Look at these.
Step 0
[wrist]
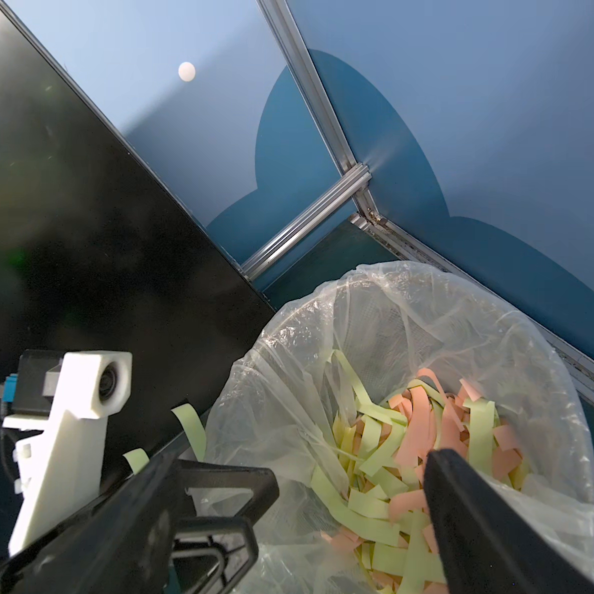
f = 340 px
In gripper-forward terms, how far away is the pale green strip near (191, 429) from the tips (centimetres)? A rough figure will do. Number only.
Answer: 21
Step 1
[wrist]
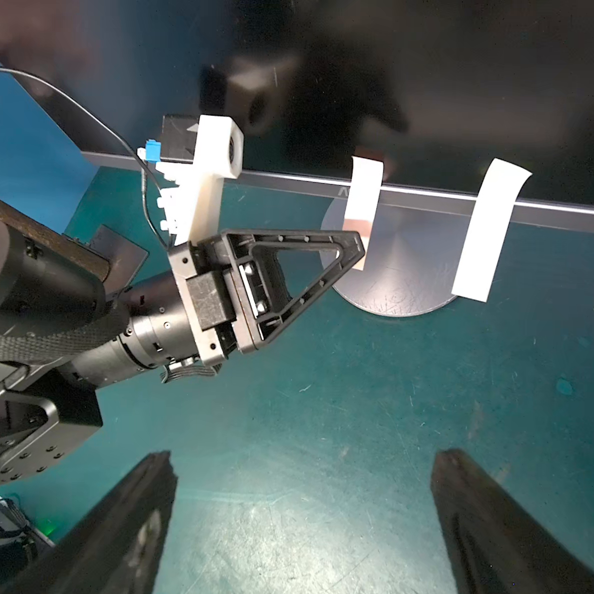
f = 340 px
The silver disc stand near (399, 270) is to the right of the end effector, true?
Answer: Yes.
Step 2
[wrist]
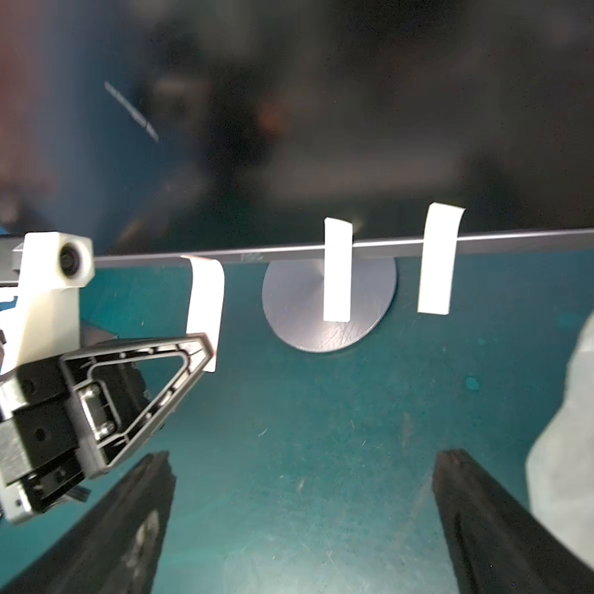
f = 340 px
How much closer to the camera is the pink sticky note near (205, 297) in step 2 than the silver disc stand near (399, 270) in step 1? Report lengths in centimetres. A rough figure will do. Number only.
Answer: 19
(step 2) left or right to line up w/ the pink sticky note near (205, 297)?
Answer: left
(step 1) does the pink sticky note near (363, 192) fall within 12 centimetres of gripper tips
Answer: No.
